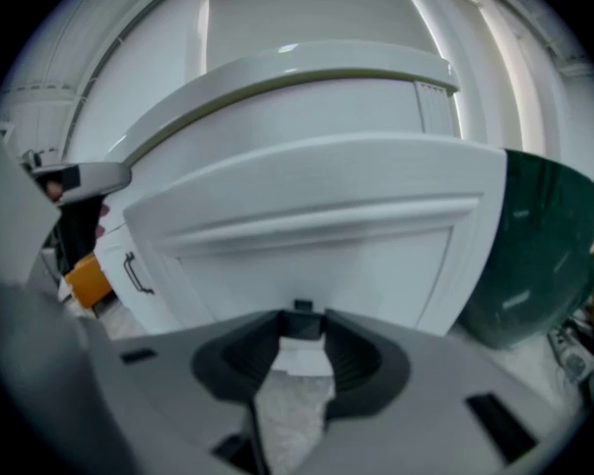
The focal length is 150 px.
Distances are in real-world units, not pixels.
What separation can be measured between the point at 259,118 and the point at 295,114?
1.67 inches

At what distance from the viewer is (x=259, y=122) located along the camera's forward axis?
0.487ft

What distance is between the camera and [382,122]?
13.0 cm

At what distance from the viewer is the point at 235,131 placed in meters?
0.155

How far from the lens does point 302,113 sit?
140 mm

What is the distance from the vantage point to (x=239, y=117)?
5.83 inches

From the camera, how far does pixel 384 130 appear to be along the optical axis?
133mm

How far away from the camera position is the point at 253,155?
72 millimetres

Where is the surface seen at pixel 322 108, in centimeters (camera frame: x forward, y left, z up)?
(13.5, -2.8, 14.5)

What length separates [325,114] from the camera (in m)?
0.138

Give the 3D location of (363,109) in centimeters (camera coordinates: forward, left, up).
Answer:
(12.8, -7.5, 14.5)

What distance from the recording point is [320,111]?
0.450 ft

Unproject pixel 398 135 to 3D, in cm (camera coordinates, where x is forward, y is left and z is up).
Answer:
(5.8, -5.1, 5.3)
